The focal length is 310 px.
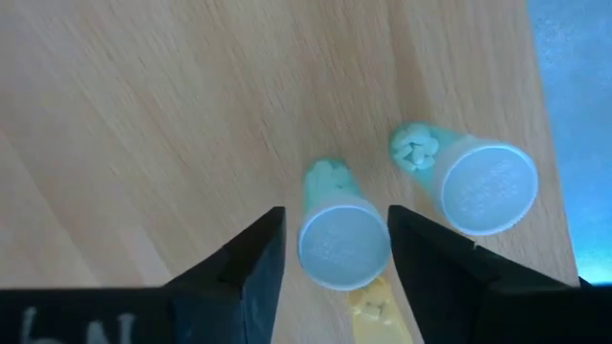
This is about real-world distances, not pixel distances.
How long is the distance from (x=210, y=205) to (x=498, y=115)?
0.132 meters

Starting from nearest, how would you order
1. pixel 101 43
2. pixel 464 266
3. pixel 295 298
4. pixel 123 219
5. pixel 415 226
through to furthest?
pixel 464 266 → pixel 415 226 → pixel 101 43 → pixel 295 298 → pixel 123 219

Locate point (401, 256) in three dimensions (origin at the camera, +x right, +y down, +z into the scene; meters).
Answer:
(0.030, 0.026, 0.093)

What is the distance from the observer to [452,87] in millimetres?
125

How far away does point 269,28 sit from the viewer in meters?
0.121

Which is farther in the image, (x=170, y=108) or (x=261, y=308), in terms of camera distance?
(x=170, y=108)

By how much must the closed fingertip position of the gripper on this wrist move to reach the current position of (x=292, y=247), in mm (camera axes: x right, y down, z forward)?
(-16, 19, 39)

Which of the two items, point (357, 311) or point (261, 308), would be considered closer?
point (261, 308)

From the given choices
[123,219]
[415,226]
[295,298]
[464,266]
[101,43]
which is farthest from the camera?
[123,219]

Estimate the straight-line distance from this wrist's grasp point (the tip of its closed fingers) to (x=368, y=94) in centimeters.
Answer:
5.5

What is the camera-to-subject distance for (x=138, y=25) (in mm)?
123

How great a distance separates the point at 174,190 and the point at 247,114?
0.164 ft

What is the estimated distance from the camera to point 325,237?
84 mm

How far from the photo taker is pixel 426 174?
12.2cm

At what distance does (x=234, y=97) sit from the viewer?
0.129 m

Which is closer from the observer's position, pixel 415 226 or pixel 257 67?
pixel 415 226

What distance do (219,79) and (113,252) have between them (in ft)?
0.910

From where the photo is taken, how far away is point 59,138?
11.14 inches

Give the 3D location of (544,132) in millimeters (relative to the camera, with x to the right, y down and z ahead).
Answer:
(103, -16, 130)

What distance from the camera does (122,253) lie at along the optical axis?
316 mm

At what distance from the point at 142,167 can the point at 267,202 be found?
5.9 centimetres

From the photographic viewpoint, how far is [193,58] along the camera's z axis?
0.125 metres

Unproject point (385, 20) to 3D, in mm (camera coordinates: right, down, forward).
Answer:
(32, -58, 119)

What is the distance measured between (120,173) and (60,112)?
0.656ft

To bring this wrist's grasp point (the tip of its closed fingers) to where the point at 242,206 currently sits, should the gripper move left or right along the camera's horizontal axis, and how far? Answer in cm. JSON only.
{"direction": "left", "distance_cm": 3.9}

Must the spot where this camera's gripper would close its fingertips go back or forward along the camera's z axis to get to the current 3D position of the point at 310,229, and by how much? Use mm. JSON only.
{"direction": "back", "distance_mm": 25}

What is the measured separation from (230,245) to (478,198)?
0.214 ft
